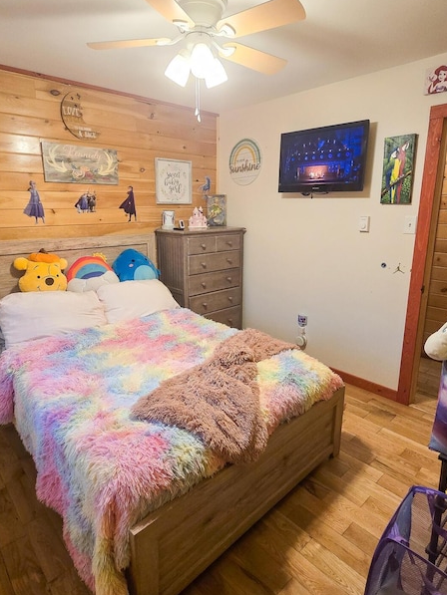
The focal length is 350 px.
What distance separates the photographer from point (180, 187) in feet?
10.8

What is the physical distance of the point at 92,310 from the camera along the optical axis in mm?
2329

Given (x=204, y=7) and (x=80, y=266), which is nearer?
(x=204, y=7)

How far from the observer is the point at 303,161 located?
2.75 metres

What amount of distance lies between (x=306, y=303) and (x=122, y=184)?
190cm

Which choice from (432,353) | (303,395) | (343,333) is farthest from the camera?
(343,333)

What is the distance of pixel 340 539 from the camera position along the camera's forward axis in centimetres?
157

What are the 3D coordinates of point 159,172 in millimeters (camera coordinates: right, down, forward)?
(-591, -1145, 3084)

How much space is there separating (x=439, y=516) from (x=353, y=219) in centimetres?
194

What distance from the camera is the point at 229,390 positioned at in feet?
4.97

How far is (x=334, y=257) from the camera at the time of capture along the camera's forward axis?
280 cm

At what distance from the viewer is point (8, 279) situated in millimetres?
2359

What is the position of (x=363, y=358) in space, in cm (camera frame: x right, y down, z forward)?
(110, 47, 279)

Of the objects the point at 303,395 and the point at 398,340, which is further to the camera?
the point at 398,340

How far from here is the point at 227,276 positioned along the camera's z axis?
3362mm

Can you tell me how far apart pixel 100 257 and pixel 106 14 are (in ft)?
5.25

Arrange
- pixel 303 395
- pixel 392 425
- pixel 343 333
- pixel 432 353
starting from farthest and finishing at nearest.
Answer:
pixel 343 333 → pixel 392 425 → pixel 303 395 → pixel 432 353

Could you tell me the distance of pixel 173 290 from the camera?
3.13m

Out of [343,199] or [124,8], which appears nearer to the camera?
[124,8]

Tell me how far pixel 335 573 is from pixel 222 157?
328 cm

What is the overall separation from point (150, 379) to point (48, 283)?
121 cm

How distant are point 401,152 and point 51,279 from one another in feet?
8.33

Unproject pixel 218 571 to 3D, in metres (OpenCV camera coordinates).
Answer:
(-0.03, 1.09, 1.43)
